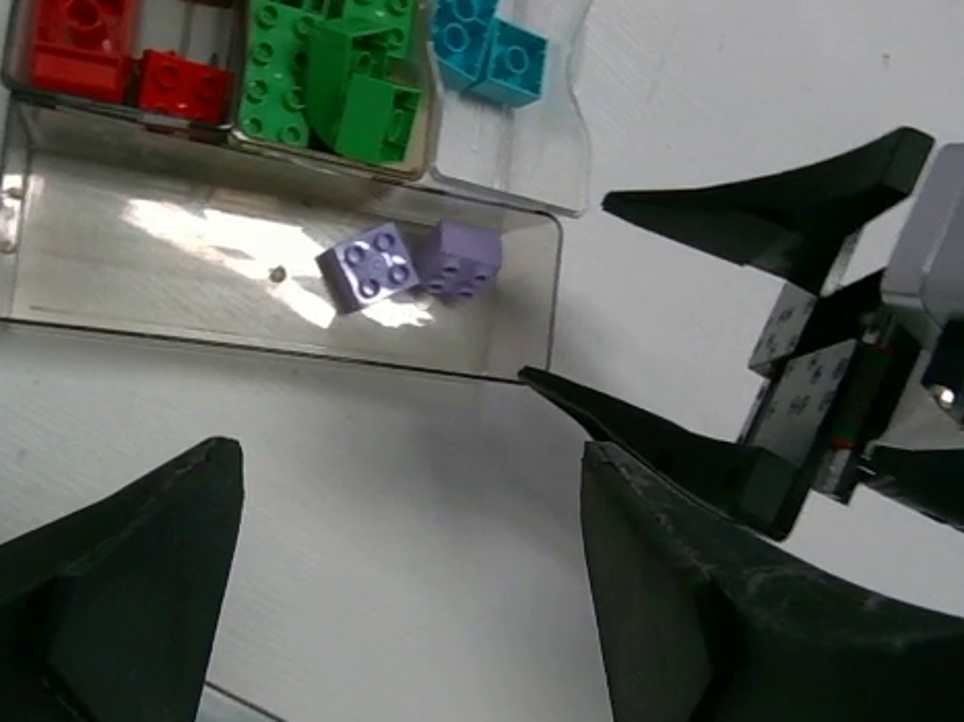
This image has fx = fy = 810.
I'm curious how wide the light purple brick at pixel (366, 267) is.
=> Maybe 4.0 cm.
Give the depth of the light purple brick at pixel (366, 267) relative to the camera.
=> Somewhere near 37.2 cm.
